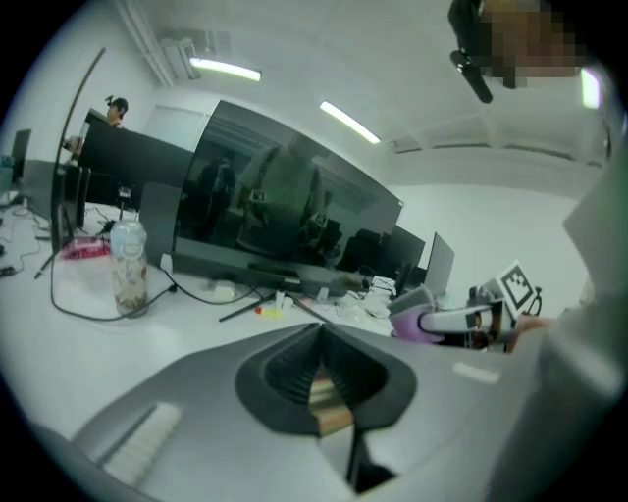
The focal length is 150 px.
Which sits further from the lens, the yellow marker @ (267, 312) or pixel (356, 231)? Pixel (356, 231) sits farther back.
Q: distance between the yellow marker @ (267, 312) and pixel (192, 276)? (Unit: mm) They're about 283 mm apart.
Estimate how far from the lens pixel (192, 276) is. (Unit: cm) 39.8 cm from the camera.
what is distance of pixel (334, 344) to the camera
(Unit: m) Pixel (334, 344) sits about 0.091 m away.
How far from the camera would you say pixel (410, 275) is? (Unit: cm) It's about 80.7 cm away.
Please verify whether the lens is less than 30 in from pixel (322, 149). Yes
